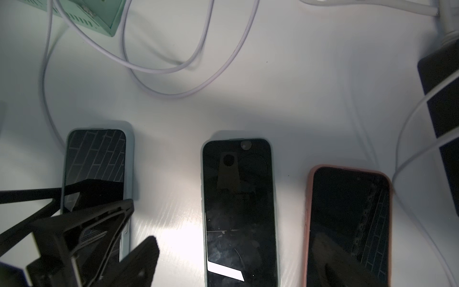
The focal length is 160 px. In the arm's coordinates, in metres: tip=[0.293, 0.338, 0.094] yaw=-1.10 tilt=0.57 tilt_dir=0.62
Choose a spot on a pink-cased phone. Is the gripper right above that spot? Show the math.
Pink-cased phone: pixel (347, 229)
Going straight down, the gripper lands at: (237, 207)
Gap right in the picture ~ 0.106 m
Gap up in the picture ~ -0.016 m
Picture right, in the arm's axes = (cos(yaw), sin(yaw)) = (cos(-1.10), sin(-1.10)) = (0.454, -0.891)
Picture up, in the arm's axes = (-sin(yaw), cos(yaw)) = (0.891, 0.454)
Move = gap right * picture right + gap up * picture up = 0.106 * (0.454, -0.891) + (-0.016) * (0.891, 0.454) = (0.034, -0.102) m
Goal = tip + move = (0.293, 0.338) + (0.034, -0.102) = (0.327, 0.236) m
Distance to move = sqrt(0.034**2 + (-0.102)**2) = 0.108 m
Lined up (within 0.02 m)? 0.108 >= 0.02, so no
